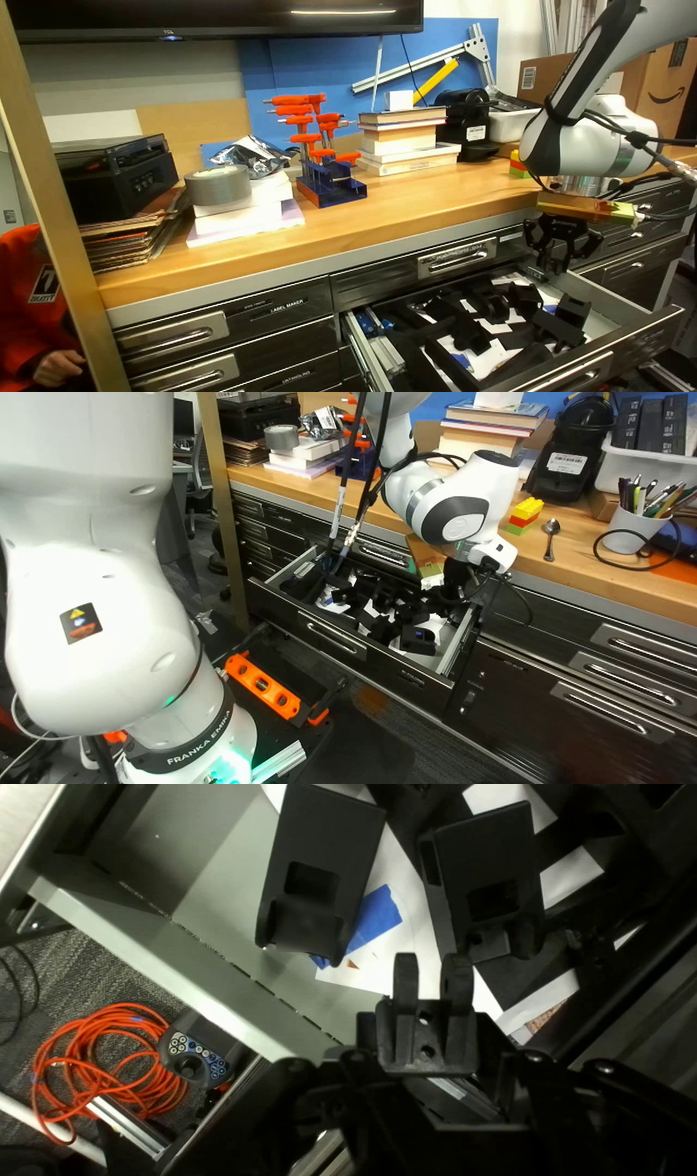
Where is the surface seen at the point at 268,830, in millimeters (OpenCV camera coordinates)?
(-44, -82, 217)

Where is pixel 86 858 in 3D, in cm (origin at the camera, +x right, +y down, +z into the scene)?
(-14.1, -6.7, 21.3)

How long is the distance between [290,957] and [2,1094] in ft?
3.900

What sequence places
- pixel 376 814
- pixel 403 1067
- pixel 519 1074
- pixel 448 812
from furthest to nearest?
pixel 448 812
pixel 376 814
pixel 403 1067
pixel 519 1074

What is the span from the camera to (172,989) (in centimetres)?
18.2

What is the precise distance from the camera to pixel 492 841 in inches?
7.14

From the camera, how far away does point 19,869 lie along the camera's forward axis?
152 mm

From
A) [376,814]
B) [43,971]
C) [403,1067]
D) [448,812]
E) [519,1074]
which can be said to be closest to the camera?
[519,1074]

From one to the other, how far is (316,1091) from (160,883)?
167mm

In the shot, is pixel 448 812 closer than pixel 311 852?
No

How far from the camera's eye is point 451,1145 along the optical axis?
0.084 meters

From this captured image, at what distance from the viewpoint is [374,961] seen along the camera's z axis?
0.241m

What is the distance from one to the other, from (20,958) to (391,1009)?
1103 mm

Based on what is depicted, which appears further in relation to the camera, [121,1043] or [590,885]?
[121,1043]

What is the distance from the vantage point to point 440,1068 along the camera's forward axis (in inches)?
5.76

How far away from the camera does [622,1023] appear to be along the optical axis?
0.600 feet

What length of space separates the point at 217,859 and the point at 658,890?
23.9 centimetres

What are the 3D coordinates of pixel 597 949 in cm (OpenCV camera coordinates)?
(14.3, -1.9, 23.1)

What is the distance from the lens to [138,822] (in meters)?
0.211

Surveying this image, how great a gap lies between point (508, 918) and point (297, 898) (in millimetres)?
102

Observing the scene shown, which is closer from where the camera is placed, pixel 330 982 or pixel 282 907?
pixel 282 907

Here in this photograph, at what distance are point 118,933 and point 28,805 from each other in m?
0.054

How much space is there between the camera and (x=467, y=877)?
0.186 meters
